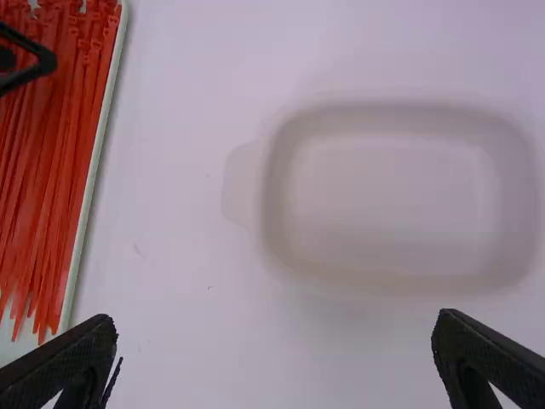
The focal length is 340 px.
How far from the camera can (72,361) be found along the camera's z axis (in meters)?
0.08

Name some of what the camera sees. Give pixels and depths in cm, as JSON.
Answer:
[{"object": "white dish", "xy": [397, 200], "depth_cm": 26.1}]

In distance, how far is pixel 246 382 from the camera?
0.860 feet

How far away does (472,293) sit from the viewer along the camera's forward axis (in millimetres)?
215

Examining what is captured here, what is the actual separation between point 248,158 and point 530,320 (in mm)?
232

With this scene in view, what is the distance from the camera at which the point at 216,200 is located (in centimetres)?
28.9

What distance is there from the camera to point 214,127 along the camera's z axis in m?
0.30

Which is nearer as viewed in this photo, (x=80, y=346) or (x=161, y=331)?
(x=80, y=346)

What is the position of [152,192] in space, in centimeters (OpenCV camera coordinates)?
(-10.9, -1.4, 30.1)

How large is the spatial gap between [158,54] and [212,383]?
11.89 inches

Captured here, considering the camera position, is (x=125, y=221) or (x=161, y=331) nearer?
(x=161, y=331)

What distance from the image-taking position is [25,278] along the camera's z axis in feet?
0.99

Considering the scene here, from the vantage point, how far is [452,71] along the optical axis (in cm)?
27.2

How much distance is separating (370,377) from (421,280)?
0.08m

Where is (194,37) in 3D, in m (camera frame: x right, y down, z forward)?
(-0.076, -0.165, 0.319)

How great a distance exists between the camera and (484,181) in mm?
251

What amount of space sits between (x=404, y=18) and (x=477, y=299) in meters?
0.23

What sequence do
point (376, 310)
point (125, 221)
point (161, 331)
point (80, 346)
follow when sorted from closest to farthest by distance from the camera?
point (80, 346), point (376, 310), point (161, 331), point (125, 221)
